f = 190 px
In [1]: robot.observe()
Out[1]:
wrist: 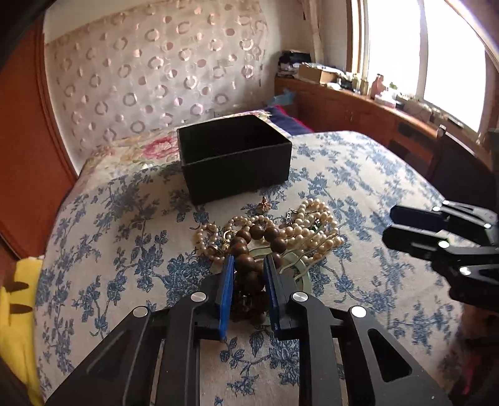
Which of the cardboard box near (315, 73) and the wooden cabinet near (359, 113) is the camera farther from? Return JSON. {"value": "cardboard box"}
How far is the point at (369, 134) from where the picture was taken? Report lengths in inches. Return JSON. {"value_in": 44.0}
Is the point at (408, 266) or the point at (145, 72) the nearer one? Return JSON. {"value": "point at (408, 266)"}
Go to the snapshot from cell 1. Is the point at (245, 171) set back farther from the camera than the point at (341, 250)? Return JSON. {"value": true}
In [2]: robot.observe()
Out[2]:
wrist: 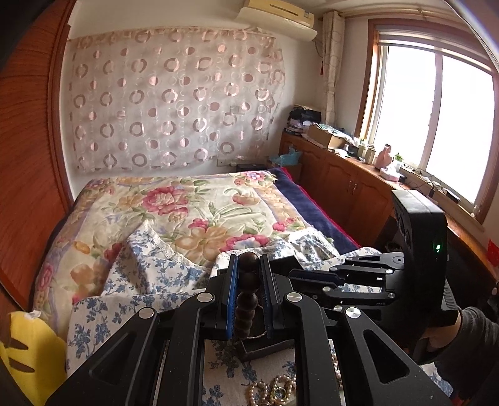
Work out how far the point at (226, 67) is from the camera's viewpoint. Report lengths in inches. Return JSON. {"value_in": 57.9}
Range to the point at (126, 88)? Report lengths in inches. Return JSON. {"value_in": 48.1}
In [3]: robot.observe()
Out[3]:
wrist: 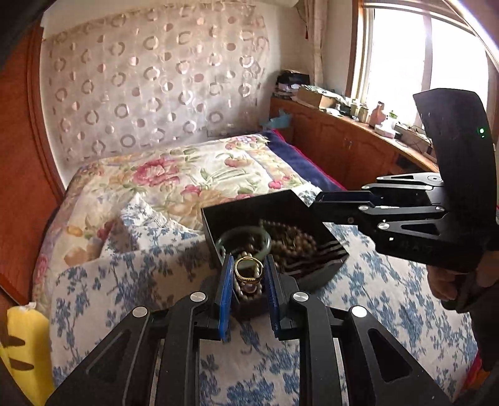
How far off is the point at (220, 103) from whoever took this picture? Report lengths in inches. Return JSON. {"value_in": 67.8}
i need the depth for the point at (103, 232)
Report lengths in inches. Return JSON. {"value_in": 22.9}
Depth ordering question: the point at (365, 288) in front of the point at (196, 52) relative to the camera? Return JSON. {"value": true}
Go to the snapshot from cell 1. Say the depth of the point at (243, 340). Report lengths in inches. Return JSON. {"value_in": 4.7}
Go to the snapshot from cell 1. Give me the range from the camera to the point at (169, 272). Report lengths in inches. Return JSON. {"value_in": 6.3}
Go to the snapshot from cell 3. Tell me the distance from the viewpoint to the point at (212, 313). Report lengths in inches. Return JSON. {"value_in": 2.9}
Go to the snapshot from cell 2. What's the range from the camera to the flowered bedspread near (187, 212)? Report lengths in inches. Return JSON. {"value_in": 36.5}
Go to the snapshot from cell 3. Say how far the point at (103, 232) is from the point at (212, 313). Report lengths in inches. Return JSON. {"value_in": 29.4}
